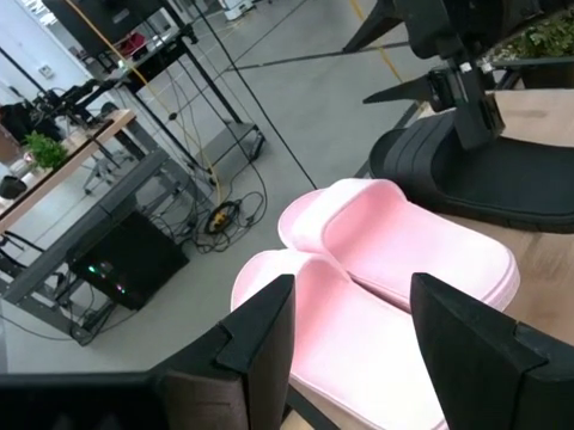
**Estimate the camera's range to the pink slides at (x=394, y=258). [centimetres] Format: JSON**
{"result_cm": 32}

**Which is the closer of the two, the black slide at (x=502, y=167) or the surface at (x=34, y=333)? Format: JSON**
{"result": "black slide at (x=502, y=167)"}

**Given the surface at (x=74, y=268) and the surface at (x=269, y=78), return the one closer to the camera. Format: JSON**
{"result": "surface at (x=74, y=268)"}

**Can you see whether the surface at (x=445, y=96) or the surface at (x=327, y=86) is farther from the camera? Format: JSON**
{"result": "surface at (x=327, y=86)"}

**Say which is nearer to the lens: the surface at (x=335, y=124) or the surface at (x=417, y=127). Format: JSON**
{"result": "surface at (x=417, y=127)"}

**Tell me how far it is between the pink slides at (x=394, y=258) and the surface at (x=445, y=96). [centimetres] Format: JSON**
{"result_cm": 13}

**How far is the surface at (x=417, y=127) located from the black slide at (x=502, y=167), in centimetres? Format: JSON**
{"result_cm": 9}

